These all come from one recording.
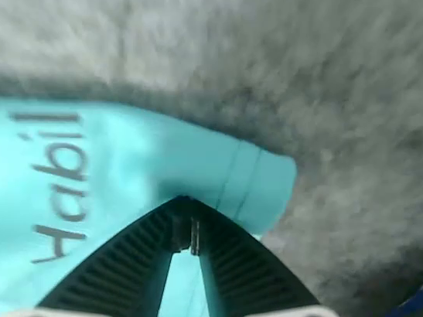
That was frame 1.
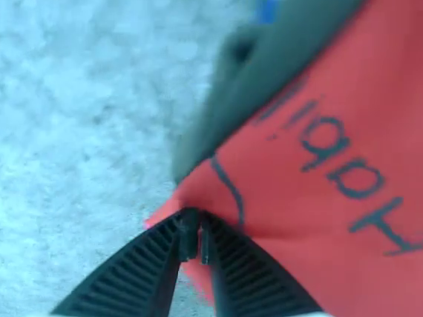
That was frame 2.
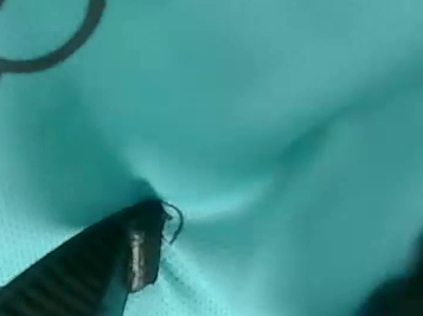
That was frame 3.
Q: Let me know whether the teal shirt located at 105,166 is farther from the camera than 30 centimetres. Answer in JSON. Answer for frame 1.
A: {"value": false}
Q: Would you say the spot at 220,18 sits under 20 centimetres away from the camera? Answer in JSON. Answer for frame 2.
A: {"value": true}
